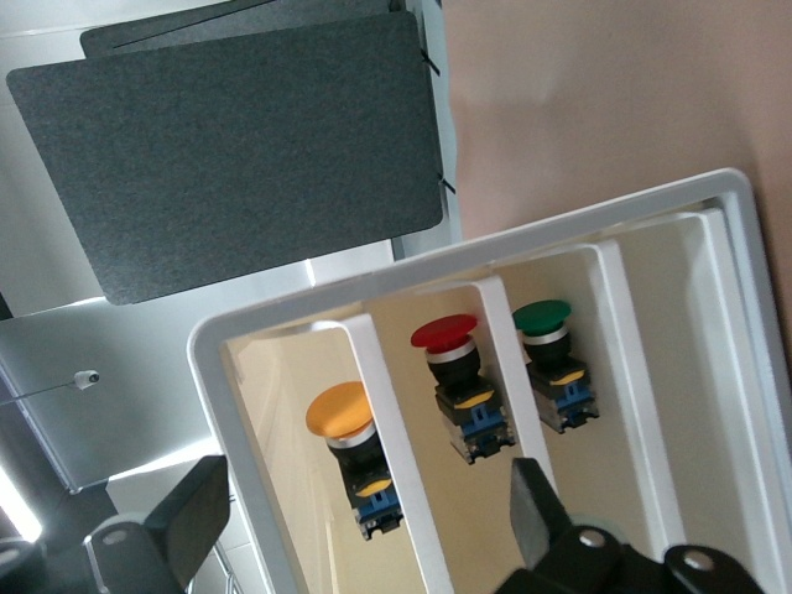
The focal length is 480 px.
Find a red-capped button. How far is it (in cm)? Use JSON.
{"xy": [447, 332], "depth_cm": 26.3}
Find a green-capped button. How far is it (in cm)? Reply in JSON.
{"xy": [542, 314], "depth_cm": 29.8}
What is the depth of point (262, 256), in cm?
263.6
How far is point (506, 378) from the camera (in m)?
0.23
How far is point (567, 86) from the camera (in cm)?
38.5
